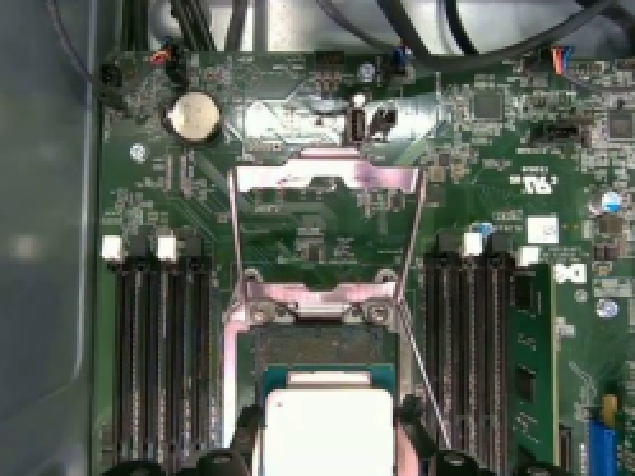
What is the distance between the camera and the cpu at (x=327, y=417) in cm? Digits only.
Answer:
14.4
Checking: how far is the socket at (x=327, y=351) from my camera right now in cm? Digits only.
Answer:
15.2
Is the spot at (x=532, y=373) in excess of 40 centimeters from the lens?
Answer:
no
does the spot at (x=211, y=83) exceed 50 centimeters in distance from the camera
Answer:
no
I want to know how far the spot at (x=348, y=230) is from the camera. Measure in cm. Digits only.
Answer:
18.4
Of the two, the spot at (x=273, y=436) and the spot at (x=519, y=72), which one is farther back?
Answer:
spot at (x=519, y=72)
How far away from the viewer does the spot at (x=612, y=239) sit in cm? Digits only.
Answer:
19.0
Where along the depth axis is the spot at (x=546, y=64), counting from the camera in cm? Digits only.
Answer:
18.1
